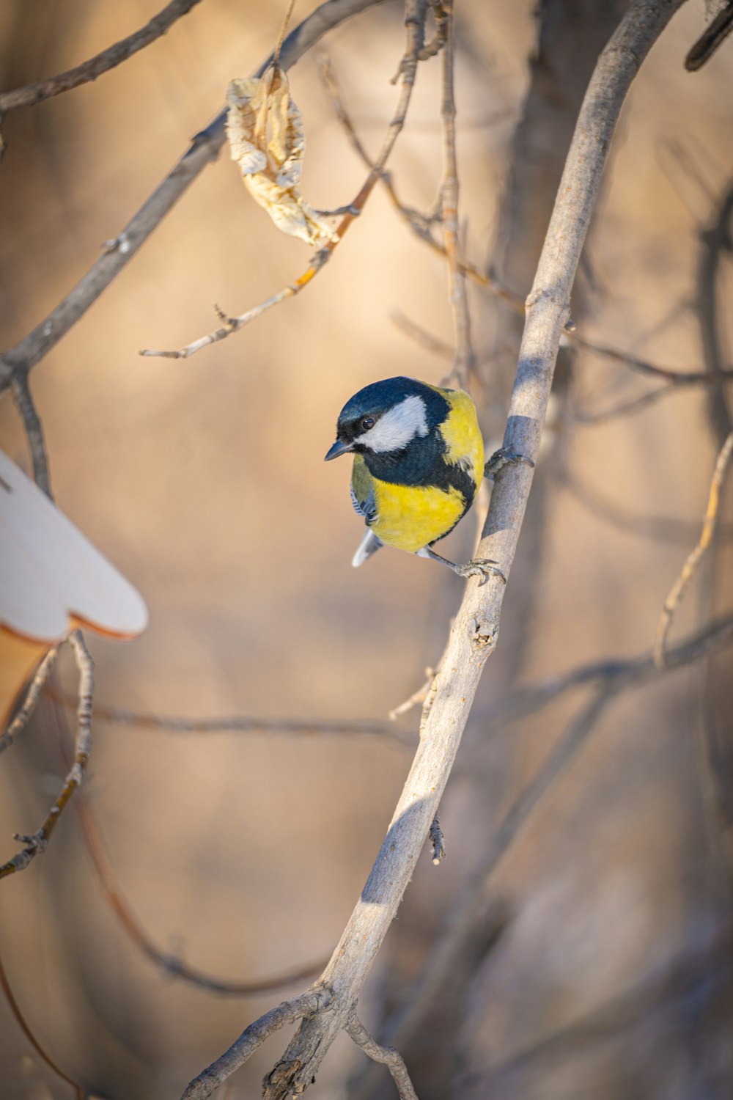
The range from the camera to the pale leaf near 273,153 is 22.5 cm.
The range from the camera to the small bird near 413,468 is 24.9 cm.
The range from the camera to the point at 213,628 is 36.0 cm.
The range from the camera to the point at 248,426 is 34.6 cm.
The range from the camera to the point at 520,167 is 35.1 cm.
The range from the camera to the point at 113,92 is 30.9 cm.
